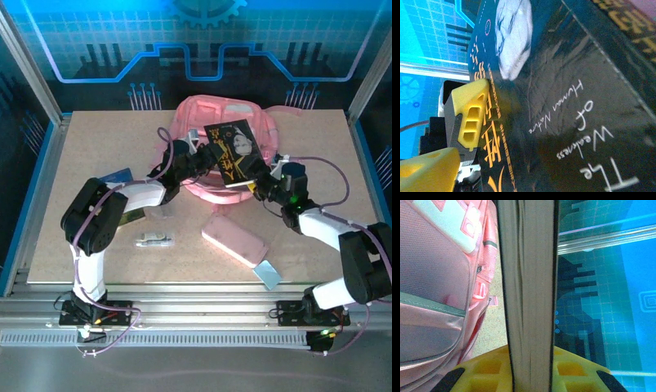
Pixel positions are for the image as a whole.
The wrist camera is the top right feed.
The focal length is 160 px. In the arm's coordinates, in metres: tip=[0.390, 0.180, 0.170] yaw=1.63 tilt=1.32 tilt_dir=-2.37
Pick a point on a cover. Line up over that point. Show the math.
Cover: pixel (568, 100)
Going straight down, the gripper lands at: (531, 155)
Offset right in the picture ≈ 0.045 m
Offset up in the picture ≈ 0.019 m
Picture right, in the arm's axes = (cos(yaw), sin(yaw)) = (cos(1.63), sin(1.63)) = (-0.059, 0.998)
Picture up, in the arm's axes = (-sin(yaw), cos(yaw)) = (-0.998, -0.059)
Move = offset right × picture right + offset up × picture up = 0.045 × (-0.059, 0.998) + 0.019 × (-0.998, -0.059) = (-0.022, 0.044) m
Goal = tip + move = (0.390, 0.180) + (-0.022, 0.044) = (0.368, 0.224) m
Length of the move = √((-0.022)² + 0.044²) = 0.049 m
Lined up already (within 0.02 m)? 0.049 ≥ 0.02, so no
